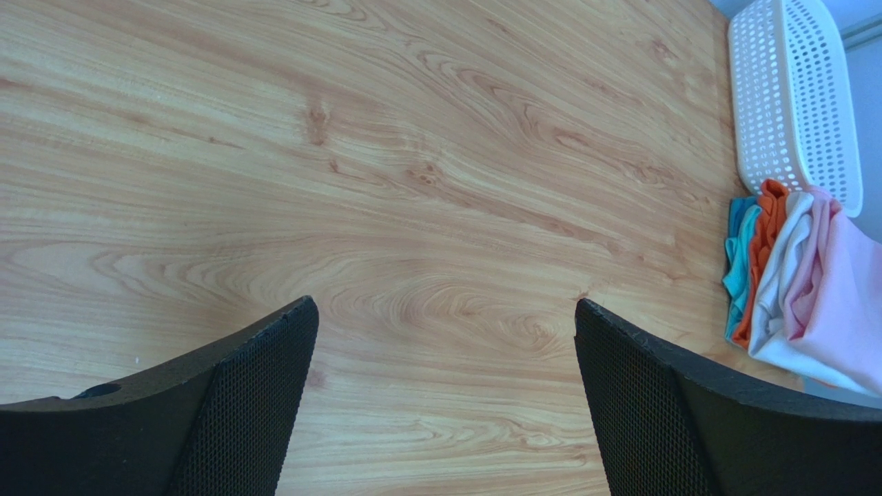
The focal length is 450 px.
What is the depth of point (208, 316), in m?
0.255
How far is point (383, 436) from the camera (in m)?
0.302
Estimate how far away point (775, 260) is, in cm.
53.8
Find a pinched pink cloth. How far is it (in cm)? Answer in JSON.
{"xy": [831, 307], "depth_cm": 50.0}
